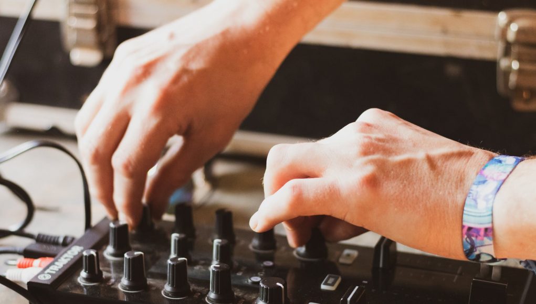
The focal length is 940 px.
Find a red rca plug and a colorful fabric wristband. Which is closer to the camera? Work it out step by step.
Red rca plug: at (33, 262), depth ≈ 53.5 cm
Colorful fabric wristband: at (484, 208), depth ≈ 45.4 cm
Comparison: 45.4 < 53.5
Closer: colorful fabric wristband
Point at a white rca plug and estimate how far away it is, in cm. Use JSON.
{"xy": [22, 274], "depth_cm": 52.3}
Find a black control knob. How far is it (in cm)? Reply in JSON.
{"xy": [177, 278], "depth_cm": 47.9}
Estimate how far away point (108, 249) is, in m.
0.531
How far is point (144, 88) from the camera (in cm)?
58.3
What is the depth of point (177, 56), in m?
0.595
